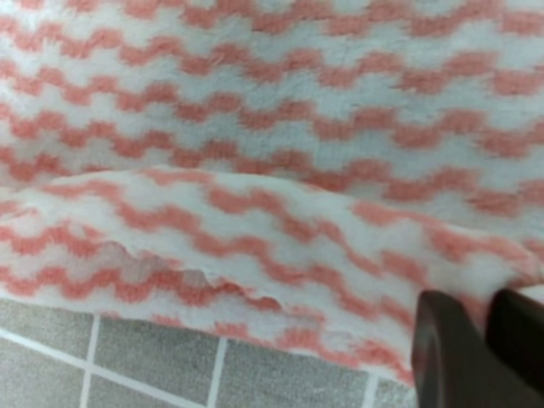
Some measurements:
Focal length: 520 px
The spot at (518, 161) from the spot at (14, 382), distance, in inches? 7.5 in
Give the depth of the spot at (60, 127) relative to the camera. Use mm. 176 mm
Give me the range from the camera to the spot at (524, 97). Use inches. 5.3 in
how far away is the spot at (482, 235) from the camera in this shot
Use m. 0.130 m
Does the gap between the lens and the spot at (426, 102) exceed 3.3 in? yes
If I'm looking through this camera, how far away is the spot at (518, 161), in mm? 137 mm
